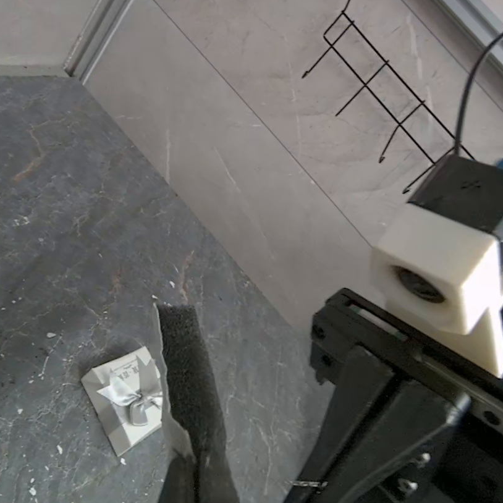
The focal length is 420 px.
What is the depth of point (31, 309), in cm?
41.3
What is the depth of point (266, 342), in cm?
65.2
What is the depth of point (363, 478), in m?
0.16
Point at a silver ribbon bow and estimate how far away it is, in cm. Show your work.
Position in the image: (127, 397)
Opposite edges: (116, 369), (151, 404)
Size in pixels = √((151 − 116)² + (404 − 369)²) = 49 px
Actual size ≈ 4.7 cm
Distance from the camera = focal length × actual size / size in pixels = 420 × 4.7 / 49 = 40.3 cm
